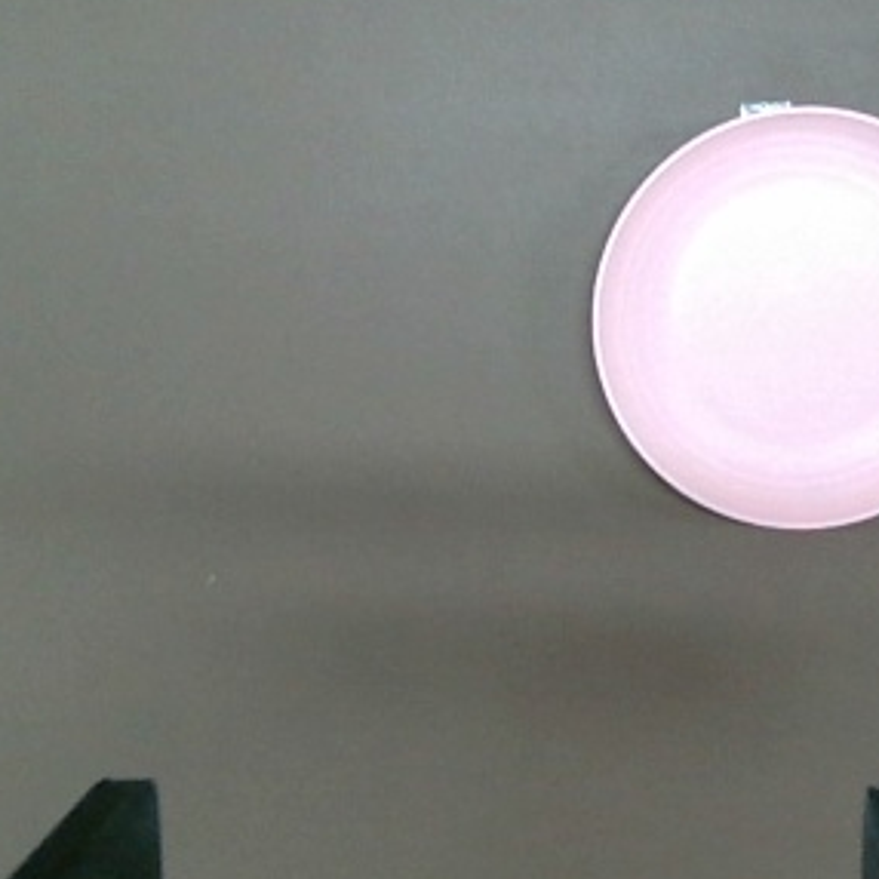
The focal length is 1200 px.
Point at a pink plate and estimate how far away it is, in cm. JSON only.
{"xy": [803, 287], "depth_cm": 57.3}
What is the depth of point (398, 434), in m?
0.58
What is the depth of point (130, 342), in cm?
57.5
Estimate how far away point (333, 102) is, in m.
0.57
